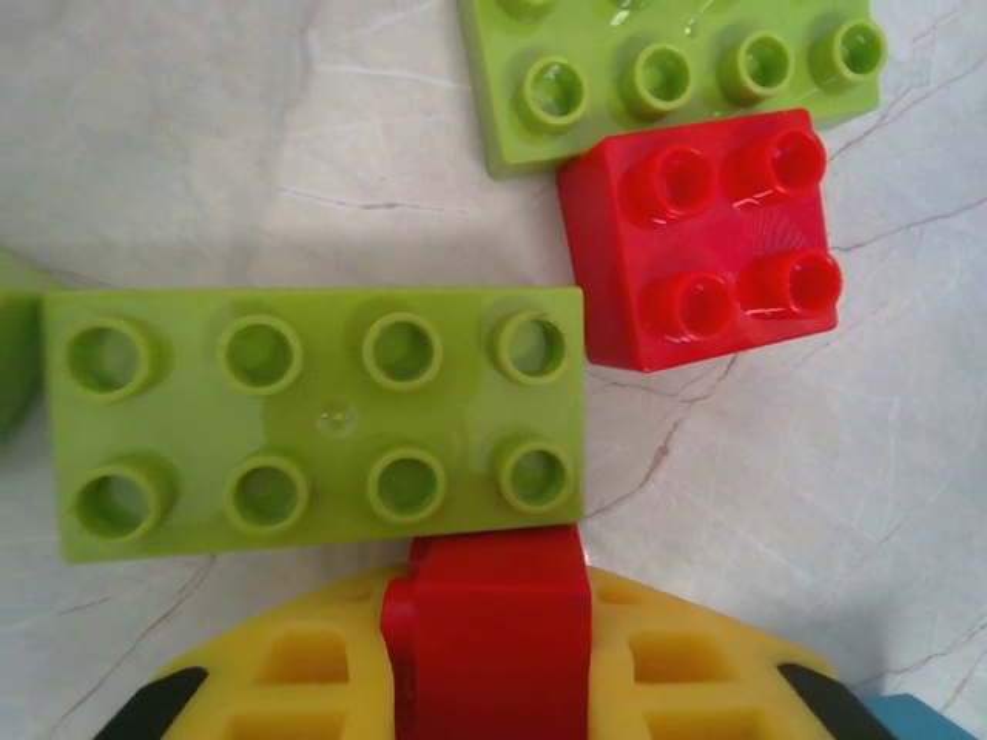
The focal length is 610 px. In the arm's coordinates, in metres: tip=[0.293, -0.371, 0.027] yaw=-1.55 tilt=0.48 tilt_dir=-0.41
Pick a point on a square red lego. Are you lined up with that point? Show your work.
Square red lego: pixel (704, 241)
Where the gripper would land: (489, 601)
Error right in the image ≈ 0.027 m
Error up in the image ≈ 0.053 m
Image right, in the arm's axes = (cos(yaw), sin(yaw)) = (cos(-1.55), sin(-1.55)) = (0.021, -1.000)
Image up, in the arm's axes = (-sin(yaw), cos(yaw)) = (1.000, 0.021)
Move = error right * image right + error up * image up = 0.027 * (0.021, -1.000) + 0.053 * (1.000, 0.021) = (0.054, -0.026) m
Target = tip + move = (0.293, -0.371) + (0.054, -0.026) = (0.347, -0.397) m
Length of the move = sqrt(0.054^2 + (-0.026)^2) = 0.060 m
Lined up (within 0.02 m)? 0.060 >= 0.02, so no
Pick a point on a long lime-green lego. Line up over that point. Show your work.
Long lime-green lego: pixel (315, 421)
Where the gripper would land: (489, 601)
Error right in the image ≈ -0.024 m
Error up in the image ≈ 0.031 m
Image right, in the arm's axes = (cos(yaw), sin(yaw)) = (cos(-1.55), sin(-1.55)) = (0.021, -1.000)
Image up, in the arm's axes = (-sin(yaw), cos(yaw)) = (1.000, 0.021)
Move = error right * image right + error up * image up = -0.024 * (0.021, -1.000) + 0.031 * (1.000, 0.021) = (0.030, 0.025) m
Target = tip + move = (0.293, -0.371) + (0.030, 0.025) = (0.323, -0.346) m
Length of the move = sqrt(0.030^2 + 0.025^2) = 0.039 m
Lined up already (within 0.02 m)? 0.039 >= 0.02, so no
